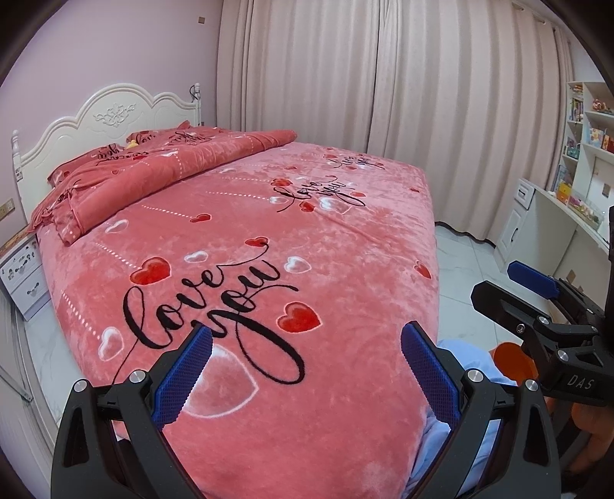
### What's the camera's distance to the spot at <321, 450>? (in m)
Estimated at 0.182 m.

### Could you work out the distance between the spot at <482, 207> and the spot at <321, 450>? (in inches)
About 82.5 in apart.

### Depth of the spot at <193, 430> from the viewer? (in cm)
About 18.3 cm from the camera.

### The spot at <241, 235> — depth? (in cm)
51.3 cm or so.

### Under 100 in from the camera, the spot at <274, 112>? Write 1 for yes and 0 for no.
1

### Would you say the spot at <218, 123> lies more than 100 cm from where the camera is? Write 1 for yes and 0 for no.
1

